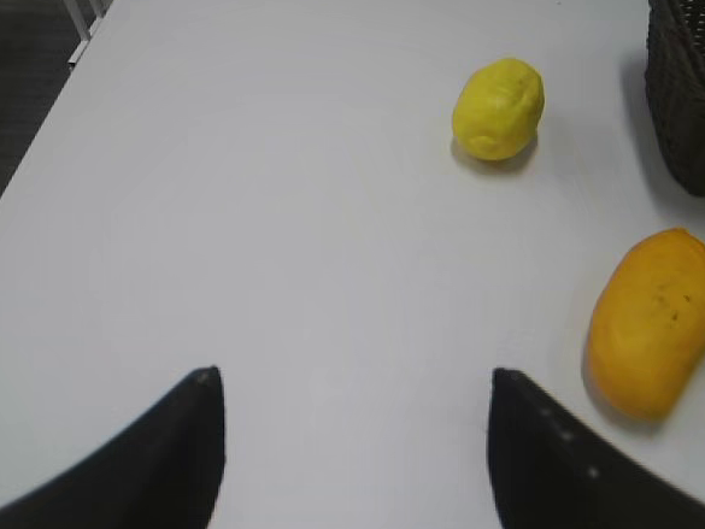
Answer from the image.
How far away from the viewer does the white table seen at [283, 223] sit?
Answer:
about 45.1 centimetres
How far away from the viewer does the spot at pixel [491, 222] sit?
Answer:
about 44.9 centimetres
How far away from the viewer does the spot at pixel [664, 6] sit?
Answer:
about 40.4 centimetres
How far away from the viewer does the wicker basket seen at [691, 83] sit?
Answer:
about 38.4 centimetres
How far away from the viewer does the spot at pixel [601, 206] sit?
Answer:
about 45.2 centimetres
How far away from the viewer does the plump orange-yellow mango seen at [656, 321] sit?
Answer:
about 33.6 centimetres
